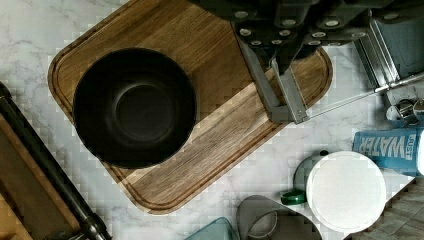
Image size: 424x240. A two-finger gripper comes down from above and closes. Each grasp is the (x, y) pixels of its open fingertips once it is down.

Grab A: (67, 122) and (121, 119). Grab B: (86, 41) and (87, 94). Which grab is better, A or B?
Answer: A

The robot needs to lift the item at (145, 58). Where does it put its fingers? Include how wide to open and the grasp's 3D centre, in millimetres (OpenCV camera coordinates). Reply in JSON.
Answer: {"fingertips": [[149, 90], [169, 53]], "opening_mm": 63, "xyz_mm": [-85, -67, 461]}

